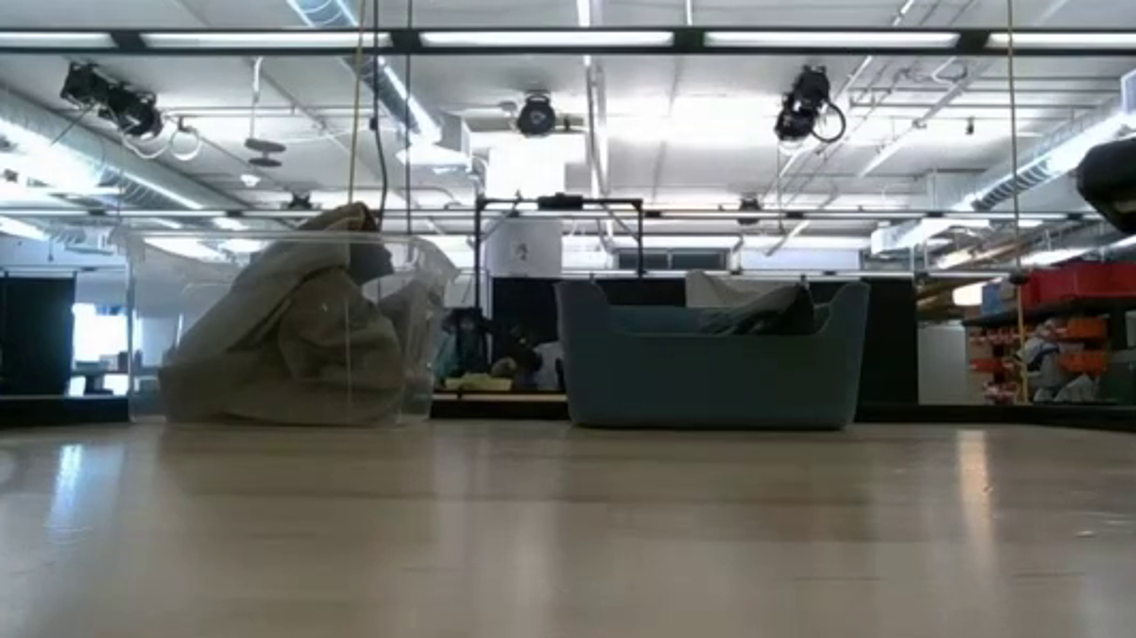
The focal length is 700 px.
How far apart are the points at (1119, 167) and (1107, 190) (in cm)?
0.9
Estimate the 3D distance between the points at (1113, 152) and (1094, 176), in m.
0.01
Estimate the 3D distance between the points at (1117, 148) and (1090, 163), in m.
0.009
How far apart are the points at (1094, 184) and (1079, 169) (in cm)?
1.2
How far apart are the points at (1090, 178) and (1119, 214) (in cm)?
2.5
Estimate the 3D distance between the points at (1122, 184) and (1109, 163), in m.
0.01
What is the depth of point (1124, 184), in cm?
25.0
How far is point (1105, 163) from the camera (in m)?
0.26
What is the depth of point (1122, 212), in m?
0.27
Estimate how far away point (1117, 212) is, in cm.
26.9
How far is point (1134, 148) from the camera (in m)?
0.25
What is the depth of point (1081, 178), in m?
0.26
